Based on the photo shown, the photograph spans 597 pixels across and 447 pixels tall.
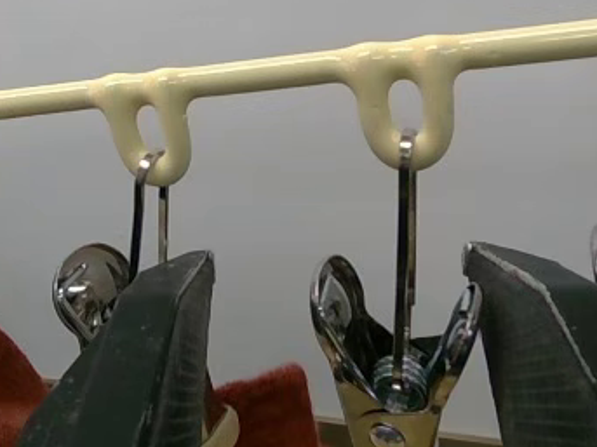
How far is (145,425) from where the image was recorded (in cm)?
6.5

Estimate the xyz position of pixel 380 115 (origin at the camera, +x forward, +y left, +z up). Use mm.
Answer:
(137, -16, 22)

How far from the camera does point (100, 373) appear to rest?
7.2 cm

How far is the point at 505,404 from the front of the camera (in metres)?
0.093

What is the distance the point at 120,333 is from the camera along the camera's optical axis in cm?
7.4

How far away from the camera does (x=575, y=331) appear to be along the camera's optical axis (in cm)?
7.3

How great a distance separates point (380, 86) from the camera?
5.05 inches

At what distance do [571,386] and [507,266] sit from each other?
24mm

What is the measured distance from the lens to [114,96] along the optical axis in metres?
0.145

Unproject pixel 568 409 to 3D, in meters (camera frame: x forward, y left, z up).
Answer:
(0.071, -0.028, -0.019)

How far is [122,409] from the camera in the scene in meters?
0.067

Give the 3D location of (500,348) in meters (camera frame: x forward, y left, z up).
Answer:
(0.095, -0.028, -0.017)

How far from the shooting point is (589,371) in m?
0.069
